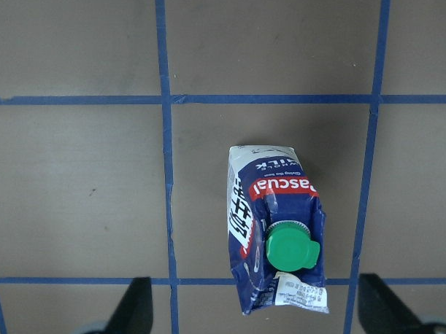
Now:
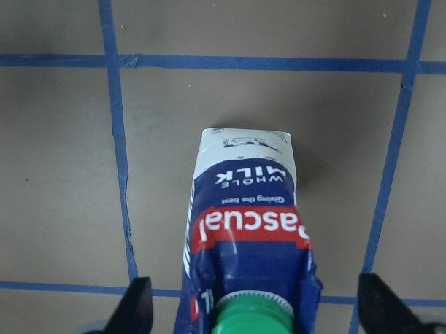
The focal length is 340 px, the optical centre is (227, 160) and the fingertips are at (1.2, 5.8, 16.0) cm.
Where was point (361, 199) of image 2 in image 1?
[348, 196]
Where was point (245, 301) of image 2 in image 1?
[283, 224]
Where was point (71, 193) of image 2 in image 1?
[127, 199]
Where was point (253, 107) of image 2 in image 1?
[266, 130]
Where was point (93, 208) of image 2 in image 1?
[144, 211]
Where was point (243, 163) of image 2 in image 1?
[271, 159]
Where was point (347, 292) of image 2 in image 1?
[343, 274]
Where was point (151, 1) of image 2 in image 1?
[196, 59]
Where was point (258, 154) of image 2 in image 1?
[278, 154]
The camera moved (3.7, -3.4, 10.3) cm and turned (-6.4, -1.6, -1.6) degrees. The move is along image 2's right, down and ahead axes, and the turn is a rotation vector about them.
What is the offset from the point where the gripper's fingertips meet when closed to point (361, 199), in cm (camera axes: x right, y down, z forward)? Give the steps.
Same point in image 1: (348, 196)
Lens distortion: small
Corrected for the turn = (348, 196) rotated by (6.4, 1.6, 1.6) degrees = (358, 162)
Shift in y = 162 − 199 = -37 px
Pixels from centre = 162 − 160 = 2 px
Depth = (focal length × move down − pixels from centre × move ahead) ÷ shift = (340 × (-3.4) − 2 × 10.3) ÷ (-37) = (-1156 − 20.6) ÷ (-37) = -1176.6 ÷ (-37) = 31.8 cm
Right of the camera = (x − centre x) × depth ÷ focal length = (361 − 227) × 31.8 ÷ 340 = 12.5 cm
Down from the camera = (y − centre y) × depth ÷ focal length = (199 − 160) × 31.8 ÷ 340 = 3.6 cm
Offset = (right, down, depth) − fingertips = (12.5, 3.6, 31.8) − (1.2, 5.8, 16.0) = (11.3, -2.2, 15.8) cm
If I closed now, would that point be between the fingertips? no
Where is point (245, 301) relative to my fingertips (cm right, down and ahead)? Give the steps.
Same point in image 1: (283, 224)
Lens distortion: small
Corrected for the turn = (283, 224) rotated by (6.4, 1.6, 1.6) degrees = (291, 187)
Shift in y = 187 − 301 = -114 px
Pixels from centre = 187 − 160 = 27 px
Depth = (focal length × move down − pixels from centre × move ahead) ÷ shift = (340 × (-3.4) − 27 × 10.3) ÷ (-114) = (-1156 − 278.1) ÷ (-114) = -1434.1 ÷ (-114) = 12.6 cm
Right of the camera = (x − centre x) × depth ÷ focal length = (245 − 227) × 12.6 ÷ 340 = 0.7 cm
Down from the camera = (y − centre y) × depth ÷ focal length = (301 − 160) × 12.6 ÷ 340 = 5.2 cm
Offset = (right, down, depth) − fingertips = (0.7, 5.2, 12.6) − (1.2, 5.8, 16.0) = (-0.5, -0.6, -3.4) cm
If I closed now, would that point be between the fingertips? maybe
